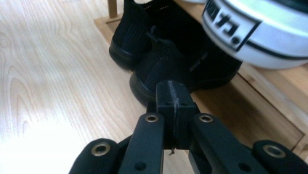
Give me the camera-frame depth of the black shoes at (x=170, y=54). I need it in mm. 198 millimetres
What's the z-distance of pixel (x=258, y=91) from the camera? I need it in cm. 33.1 centimetres
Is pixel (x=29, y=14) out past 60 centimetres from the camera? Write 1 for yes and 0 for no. 0
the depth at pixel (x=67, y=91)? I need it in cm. 27.0 centimetres
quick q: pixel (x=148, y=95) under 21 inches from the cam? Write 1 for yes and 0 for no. 1
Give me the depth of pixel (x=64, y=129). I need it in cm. 23.7 centimetres
